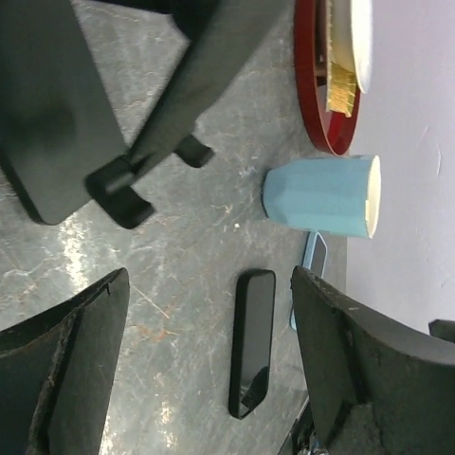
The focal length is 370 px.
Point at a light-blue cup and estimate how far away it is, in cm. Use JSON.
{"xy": [327, 194], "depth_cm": 35.7}
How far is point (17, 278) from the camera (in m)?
0.176
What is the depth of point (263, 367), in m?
0.418
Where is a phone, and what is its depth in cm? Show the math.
Location: (256, 289)
Endpoints: (247, 414), (257, 270)
Span in the image = sqrt((257 - 247)**2 + (414 - 270)**2) = 144 px
True span ~ 15.3 cm
Distance from the camera = focal length * true span / span in the image = 370 * 15.3 / 144 = 39.3 cm
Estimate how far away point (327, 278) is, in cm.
68.7
